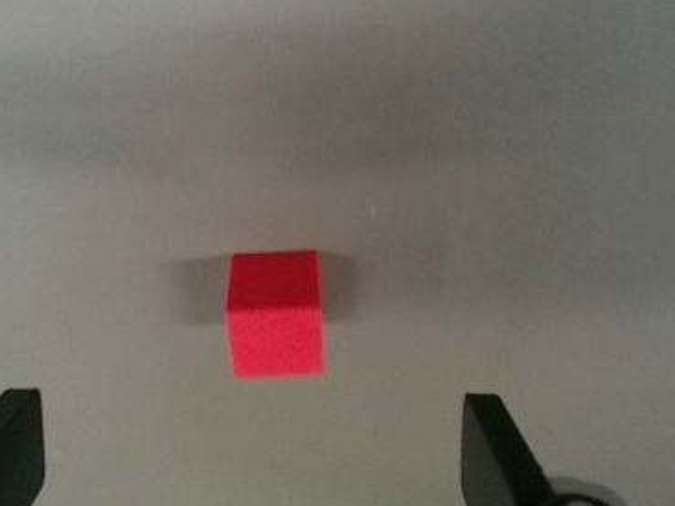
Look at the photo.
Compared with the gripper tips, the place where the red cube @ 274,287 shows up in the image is higher.
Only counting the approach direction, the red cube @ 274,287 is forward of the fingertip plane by 0.104 m.
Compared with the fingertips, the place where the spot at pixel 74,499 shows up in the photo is lower.
